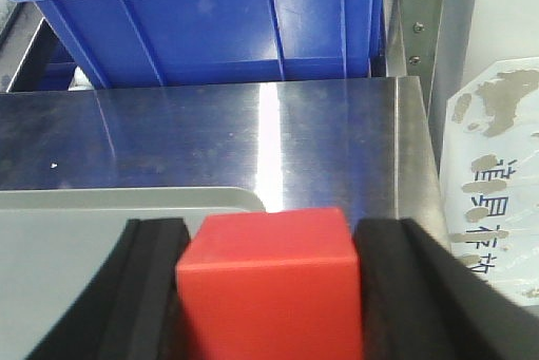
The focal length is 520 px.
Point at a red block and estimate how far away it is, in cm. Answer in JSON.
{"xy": [270, 282], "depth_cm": 9.3}
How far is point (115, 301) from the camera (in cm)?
8.7
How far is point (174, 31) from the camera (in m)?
0.523
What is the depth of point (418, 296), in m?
0.086
